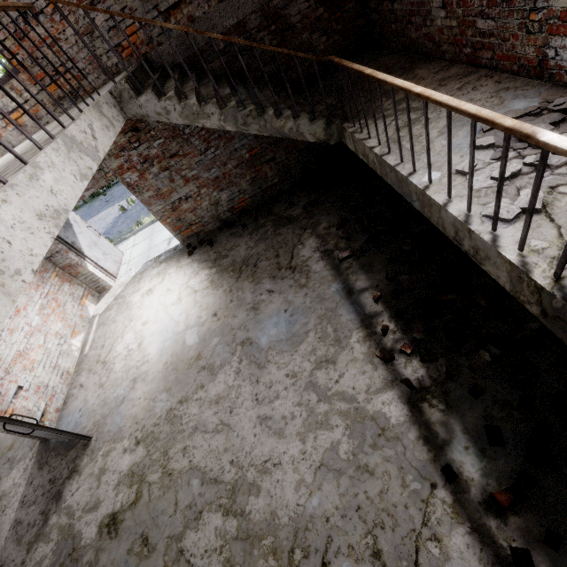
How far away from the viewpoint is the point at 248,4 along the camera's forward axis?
4.72m

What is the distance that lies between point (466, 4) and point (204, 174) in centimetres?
509

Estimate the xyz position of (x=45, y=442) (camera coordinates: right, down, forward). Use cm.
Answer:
(-450, 301, 536)

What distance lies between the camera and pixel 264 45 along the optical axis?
3332 millimetres

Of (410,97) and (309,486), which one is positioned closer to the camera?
(309,486)

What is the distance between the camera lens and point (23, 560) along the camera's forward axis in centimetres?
409

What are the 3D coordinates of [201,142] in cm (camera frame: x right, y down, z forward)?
(-173, -298, 598)

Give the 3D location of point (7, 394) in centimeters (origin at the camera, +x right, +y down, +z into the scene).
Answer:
(-492, 198, 505)

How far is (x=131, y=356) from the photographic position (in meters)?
5.81

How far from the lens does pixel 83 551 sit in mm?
3799

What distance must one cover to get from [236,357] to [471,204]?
3.80 m

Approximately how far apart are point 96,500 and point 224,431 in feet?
7.38

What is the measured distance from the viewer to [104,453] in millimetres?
4633

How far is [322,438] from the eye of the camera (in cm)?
340

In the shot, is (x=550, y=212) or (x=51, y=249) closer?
(x=550, y=212)

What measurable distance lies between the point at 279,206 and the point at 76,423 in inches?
238

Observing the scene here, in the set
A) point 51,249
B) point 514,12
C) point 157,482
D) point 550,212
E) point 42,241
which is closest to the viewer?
point 42,241

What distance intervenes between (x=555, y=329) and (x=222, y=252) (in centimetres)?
591

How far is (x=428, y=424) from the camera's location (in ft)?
9.96

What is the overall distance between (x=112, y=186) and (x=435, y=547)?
23105 millimetres

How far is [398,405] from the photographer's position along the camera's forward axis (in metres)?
3.27

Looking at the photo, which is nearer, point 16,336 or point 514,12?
point 514,12

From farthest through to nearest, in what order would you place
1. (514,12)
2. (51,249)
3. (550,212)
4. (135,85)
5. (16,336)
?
(51,249) > (16,336) > (135,85) > (514,12) > (550,212)
